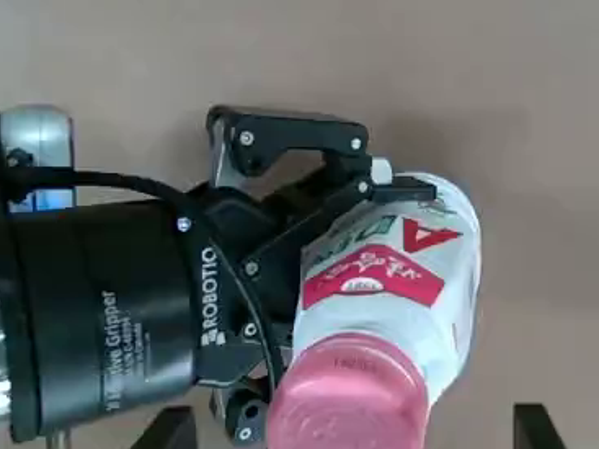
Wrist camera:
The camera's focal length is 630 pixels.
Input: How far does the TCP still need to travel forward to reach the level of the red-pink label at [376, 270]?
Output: 2.2 in
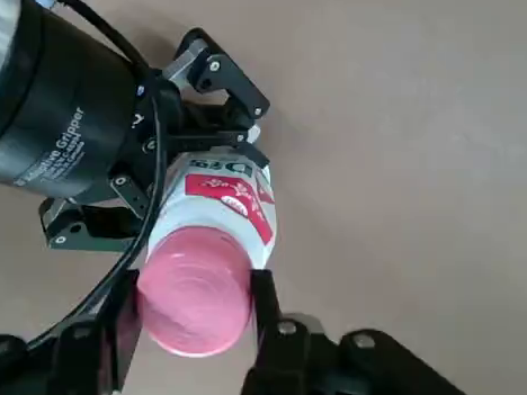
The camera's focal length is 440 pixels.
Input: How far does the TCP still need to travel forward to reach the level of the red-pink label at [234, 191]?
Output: 1.7 in
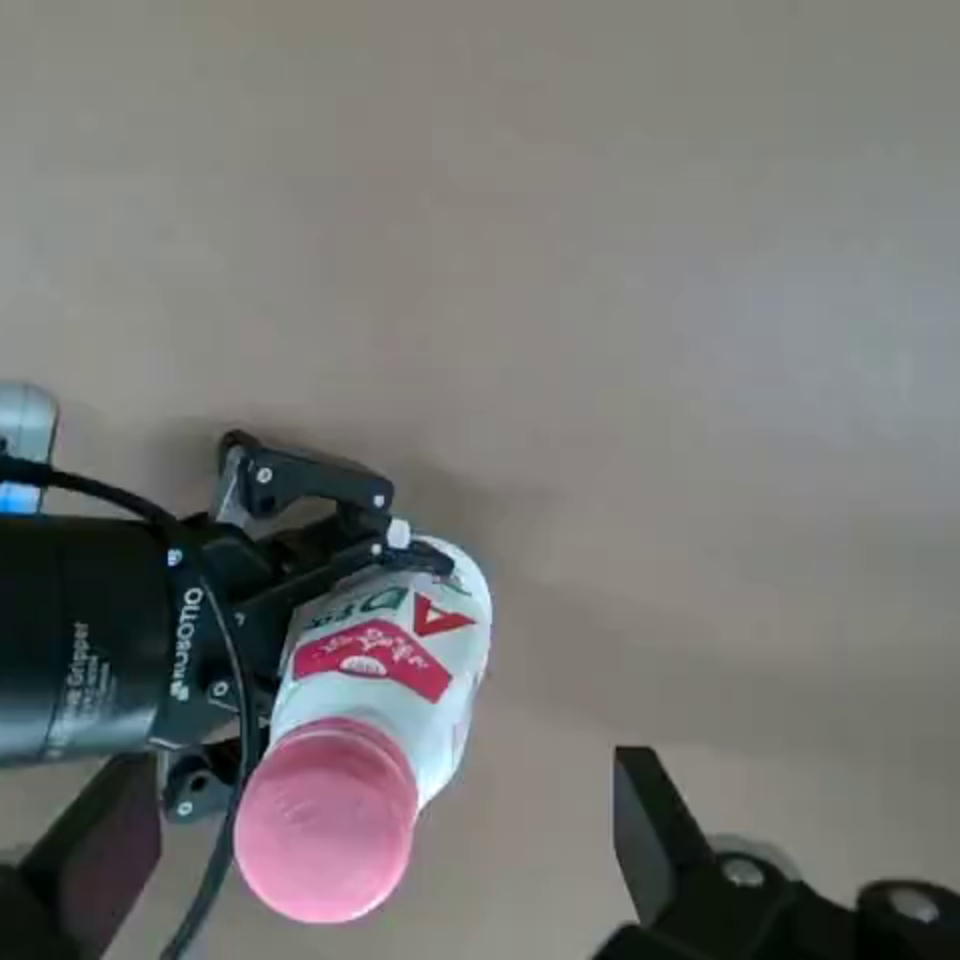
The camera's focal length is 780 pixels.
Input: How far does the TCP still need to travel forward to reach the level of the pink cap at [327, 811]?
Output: 0.8 in
